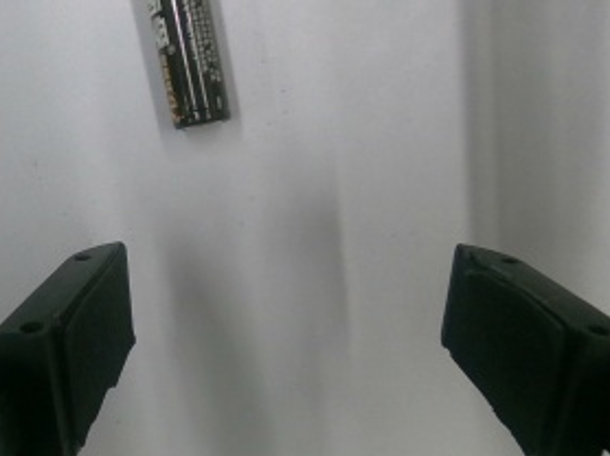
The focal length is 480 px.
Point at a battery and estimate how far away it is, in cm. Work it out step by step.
Pixel: (191, 60)
Edges: (161, 65), (217, 54)
Size in the image = √((217 - 161)² + (65 - 54)²) = 57 px
Real size ≈ 1.3 cm
Distance = focal length × real size / size in the image = 480 × 1.3 / 57 = 10.9 cm
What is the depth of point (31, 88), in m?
0.117
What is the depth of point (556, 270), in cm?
14.1
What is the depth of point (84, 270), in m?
0.085
